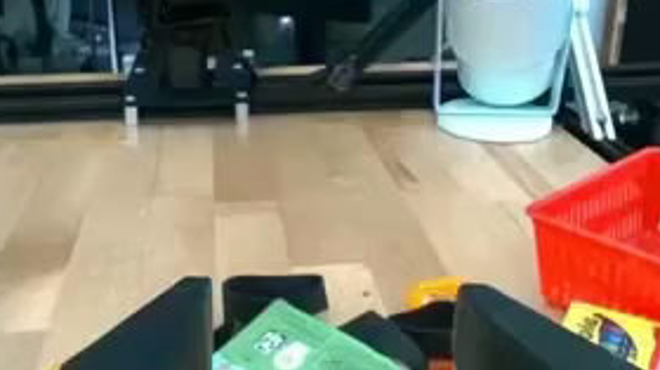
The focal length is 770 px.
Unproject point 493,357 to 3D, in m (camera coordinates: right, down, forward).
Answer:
(0.019, 0.020, 0.093)

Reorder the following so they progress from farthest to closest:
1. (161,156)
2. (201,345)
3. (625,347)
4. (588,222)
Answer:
1. (161,156)
2. (588,222)
3. (625,347)
4. (201,345)

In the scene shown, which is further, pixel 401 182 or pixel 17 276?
pixel 401 182

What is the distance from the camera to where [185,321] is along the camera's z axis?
8.8 cm

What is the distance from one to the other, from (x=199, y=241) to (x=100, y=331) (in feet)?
0.32

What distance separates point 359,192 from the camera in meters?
0.52

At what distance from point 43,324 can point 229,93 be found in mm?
333

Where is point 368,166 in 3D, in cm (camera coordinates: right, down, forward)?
(2.6, -1.4, 55.4)

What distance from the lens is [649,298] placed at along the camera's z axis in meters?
0.38

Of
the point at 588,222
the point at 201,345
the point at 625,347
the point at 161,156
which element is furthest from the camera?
the point at 161,156

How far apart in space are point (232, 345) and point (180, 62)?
0.38m

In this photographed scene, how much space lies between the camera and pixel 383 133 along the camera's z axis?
0.61m

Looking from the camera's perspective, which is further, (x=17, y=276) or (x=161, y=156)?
(x=161, y=156)

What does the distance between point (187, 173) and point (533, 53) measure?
0.30m

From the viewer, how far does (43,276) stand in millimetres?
416

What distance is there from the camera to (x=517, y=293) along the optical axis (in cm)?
41.8

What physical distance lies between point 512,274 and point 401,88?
0.976 feet

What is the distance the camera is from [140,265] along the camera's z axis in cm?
42.8

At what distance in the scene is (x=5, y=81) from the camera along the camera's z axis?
0.68 metres

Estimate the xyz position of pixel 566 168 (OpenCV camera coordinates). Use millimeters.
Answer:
(164, -12, 555)

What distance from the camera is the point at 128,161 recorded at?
1.831ft

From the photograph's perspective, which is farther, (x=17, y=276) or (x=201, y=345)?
(x=17, y=276)

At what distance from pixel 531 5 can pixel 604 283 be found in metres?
0.29
